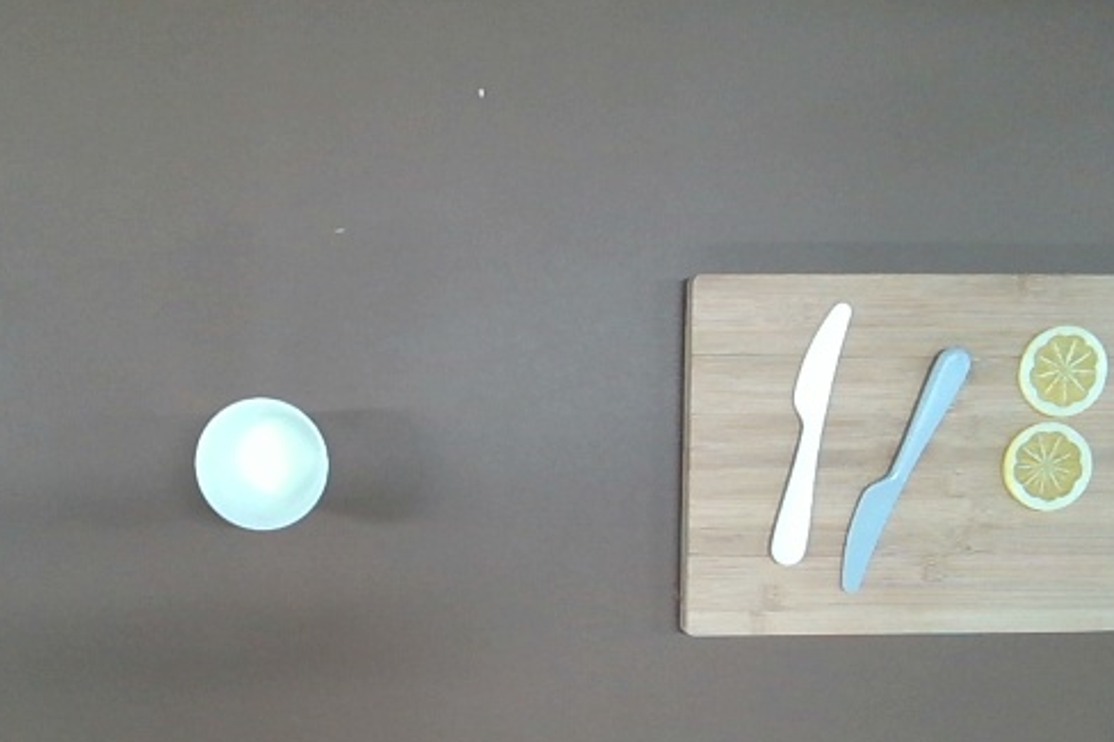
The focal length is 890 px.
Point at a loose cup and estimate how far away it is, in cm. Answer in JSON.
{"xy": [261, 464], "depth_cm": 50.9}
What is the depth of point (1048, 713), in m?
0.608
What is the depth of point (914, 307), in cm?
56.8
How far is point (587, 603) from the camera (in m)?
0.598
